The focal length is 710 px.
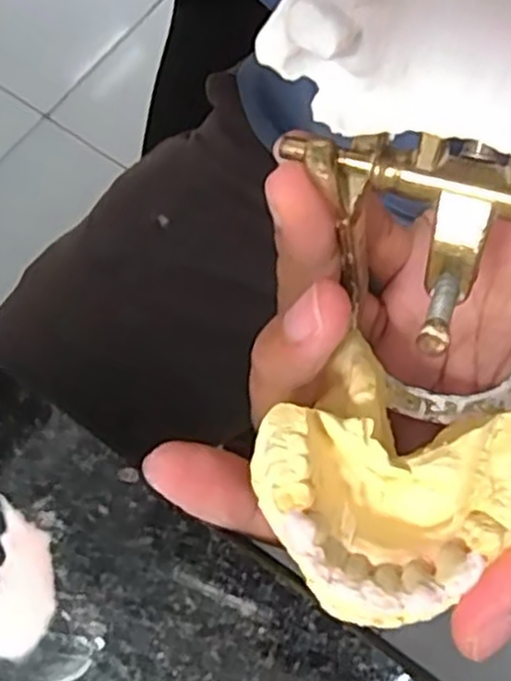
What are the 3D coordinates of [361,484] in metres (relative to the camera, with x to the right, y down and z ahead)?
(0.022, 0.029, 0.147)

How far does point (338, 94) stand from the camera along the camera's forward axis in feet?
0.39

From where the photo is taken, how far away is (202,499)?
0.16 m

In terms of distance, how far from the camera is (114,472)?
164 mm

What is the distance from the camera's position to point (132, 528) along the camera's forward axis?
0.526ft

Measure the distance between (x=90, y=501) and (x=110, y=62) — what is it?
1.19 metres

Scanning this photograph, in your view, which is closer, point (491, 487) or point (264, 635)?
point (491, 487)

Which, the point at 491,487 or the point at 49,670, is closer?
the point at 491,487

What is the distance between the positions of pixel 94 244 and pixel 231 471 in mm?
322

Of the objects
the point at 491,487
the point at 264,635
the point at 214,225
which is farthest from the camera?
the point at 214,225

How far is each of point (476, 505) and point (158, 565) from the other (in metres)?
0.07

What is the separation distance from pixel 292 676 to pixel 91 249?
1.132 feet

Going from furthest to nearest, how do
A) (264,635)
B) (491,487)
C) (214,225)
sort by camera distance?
(214,225) → (264,635) → (491,487)

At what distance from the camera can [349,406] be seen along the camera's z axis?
15.6 centimetres

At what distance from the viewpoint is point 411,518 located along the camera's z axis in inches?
5.62

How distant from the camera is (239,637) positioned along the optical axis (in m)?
0.15

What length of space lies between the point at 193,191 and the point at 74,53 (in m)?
0.85

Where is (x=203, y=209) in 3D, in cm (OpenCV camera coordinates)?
(-3.3, -8.7, 46.6)

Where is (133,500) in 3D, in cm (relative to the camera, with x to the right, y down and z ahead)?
(-2.5, 3.4, 16.2)

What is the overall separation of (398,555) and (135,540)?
0.06 meters

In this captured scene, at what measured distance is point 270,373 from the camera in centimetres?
15.4

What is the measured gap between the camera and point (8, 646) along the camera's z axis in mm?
155

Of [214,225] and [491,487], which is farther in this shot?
[214,225]
